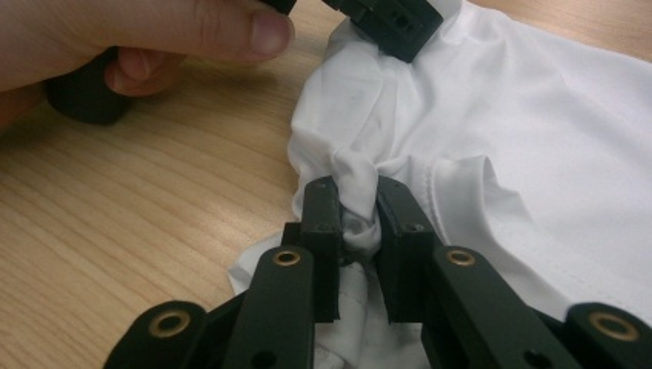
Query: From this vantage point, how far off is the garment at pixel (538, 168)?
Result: Approx. 11.2cm.
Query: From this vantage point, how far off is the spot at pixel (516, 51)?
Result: Approx. 15.6cm.
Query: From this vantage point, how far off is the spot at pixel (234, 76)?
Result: Approx. 15.5cm.
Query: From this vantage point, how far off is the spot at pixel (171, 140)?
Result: Approx. 13.4cm.
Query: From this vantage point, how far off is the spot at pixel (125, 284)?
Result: Approx. 10.4cm.
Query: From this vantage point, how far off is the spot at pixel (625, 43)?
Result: Approx. 17.5cm.
